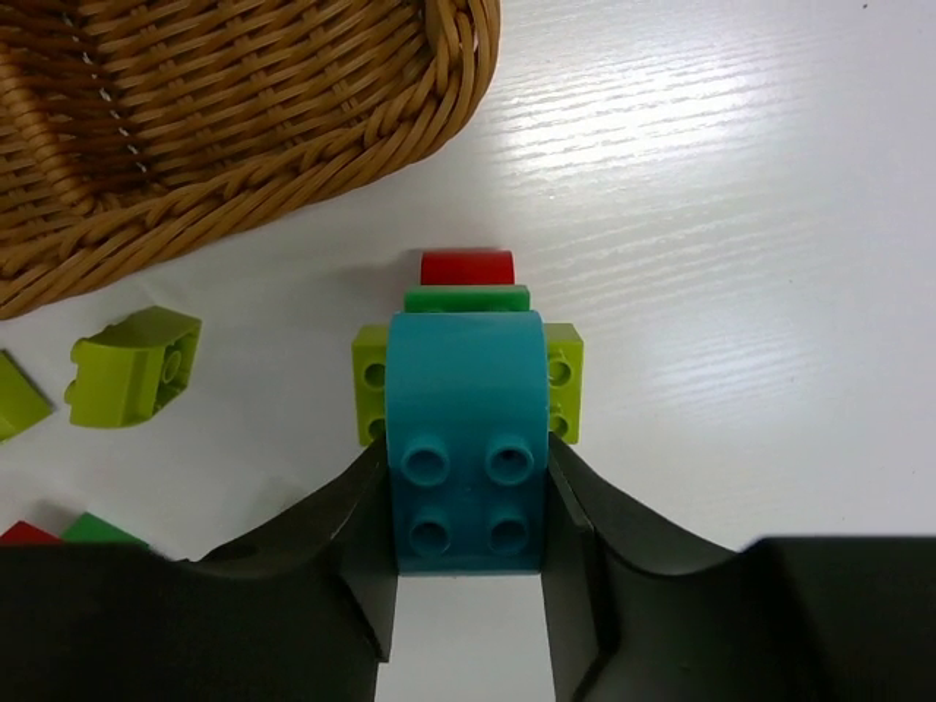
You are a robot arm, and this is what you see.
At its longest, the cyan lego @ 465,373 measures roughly 57 millimeters.
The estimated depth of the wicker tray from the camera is 199 millimeters.
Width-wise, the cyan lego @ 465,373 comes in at 33 millimeters.
